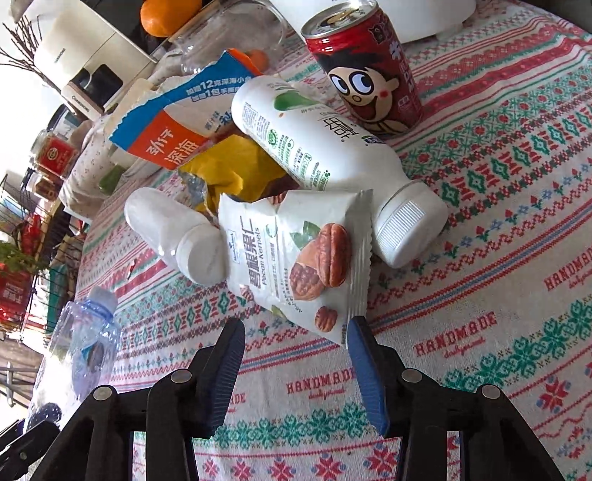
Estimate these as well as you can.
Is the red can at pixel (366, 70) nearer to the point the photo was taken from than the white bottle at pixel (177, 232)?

Yes

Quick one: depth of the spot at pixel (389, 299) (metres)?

Roughly 0.116 m

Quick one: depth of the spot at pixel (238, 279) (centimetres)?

Roughly 15.1 cm

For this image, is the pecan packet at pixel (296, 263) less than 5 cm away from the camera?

No

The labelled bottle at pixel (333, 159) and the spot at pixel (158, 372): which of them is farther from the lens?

The spot at pixel (158, 372)

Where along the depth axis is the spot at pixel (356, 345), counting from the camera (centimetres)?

Roughly 9.7 cm

